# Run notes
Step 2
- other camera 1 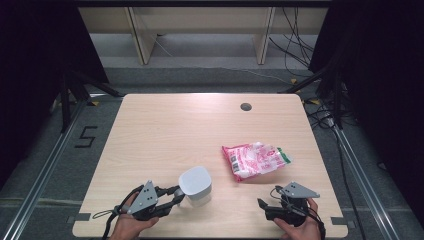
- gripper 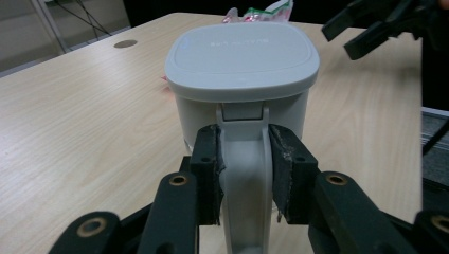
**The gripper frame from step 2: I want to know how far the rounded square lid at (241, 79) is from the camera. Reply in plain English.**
From the lens, the rounded square lid at (241, 79) is about 8.6 cm away.

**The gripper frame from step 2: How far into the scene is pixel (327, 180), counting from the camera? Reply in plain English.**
Pixel (327, 180) appears at a camera distance of 6.9 cm.

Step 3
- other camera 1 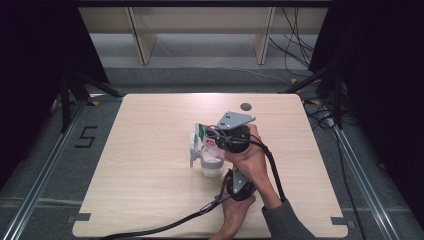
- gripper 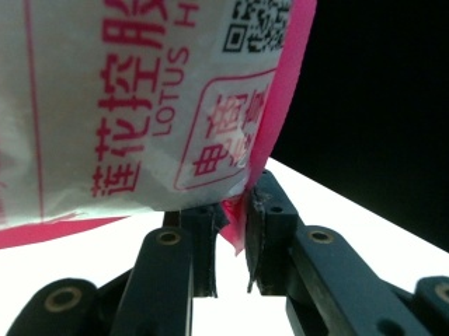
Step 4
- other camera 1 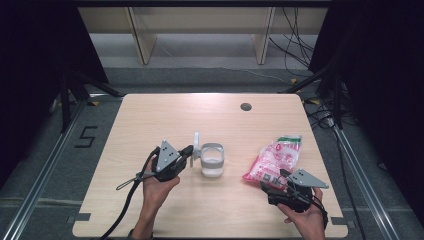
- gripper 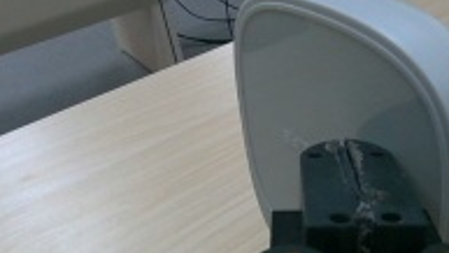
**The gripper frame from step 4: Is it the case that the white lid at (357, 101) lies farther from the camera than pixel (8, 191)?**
no

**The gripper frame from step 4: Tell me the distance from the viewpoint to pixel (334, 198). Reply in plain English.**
Along the camera's viewing axis, pixel (334, 198) is 8.9 cm out.

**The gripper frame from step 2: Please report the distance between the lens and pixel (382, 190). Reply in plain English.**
The range from the camera to pixel (382, 190) is 18.2 cm.

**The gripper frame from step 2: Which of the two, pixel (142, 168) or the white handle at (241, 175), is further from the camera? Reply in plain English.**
For pixel (142, 168) versus the white handle at (241, 175), the deeper object is pixel (142, 168).

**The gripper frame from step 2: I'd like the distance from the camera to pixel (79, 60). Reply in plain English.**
The image puts pixel (79, 60) at a depth of 44.2 cm.

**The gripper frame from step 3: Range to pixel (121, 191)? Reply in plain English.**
From the look of it, pixel (121, 191) is 6.7 cm from the camera.

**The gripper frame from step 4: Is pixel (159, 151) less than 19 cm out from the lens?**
no

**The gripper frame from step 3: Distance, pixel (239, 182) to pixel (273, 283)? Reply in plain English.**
In the real scene, pixel (239, 182) and pixel (273, 283) are separated by 2.8 cm, point to point.

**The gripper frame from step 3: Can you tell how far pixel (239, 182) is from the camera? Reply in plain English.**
The camera's distance to pixel (239, 182) comes out to 8.2 cm.

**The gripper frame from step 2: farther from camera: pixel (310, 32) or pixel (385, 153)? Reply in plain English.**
In terms of distance to the camera, between pixel (310, 32) and pixel (385, 153) the larger belongs to pixel (310, 32).

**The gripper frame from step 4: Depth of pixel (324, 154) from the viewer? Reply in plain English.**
The distance between the lens and pixel (324, 154) is 11.9 cm.

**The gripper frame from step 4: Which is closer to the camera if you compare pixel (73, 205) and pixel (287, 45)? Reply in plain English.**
From the camera's viewpoint, the closer of pixel (73, 205) and pixel (287, 45) is pixel (287, 45).

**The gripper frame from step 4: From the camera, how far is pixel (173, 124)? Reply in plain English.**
Seen from the camera, pixel (173, 124) lies at a depth of 43.0 cm.

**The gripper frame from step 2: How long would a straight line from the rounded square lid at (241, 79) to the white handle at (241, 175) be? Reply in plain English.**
The vector from the rounded square lid at (241, 79) to the white handle at (241, 175) has a length of 3.7 cm.

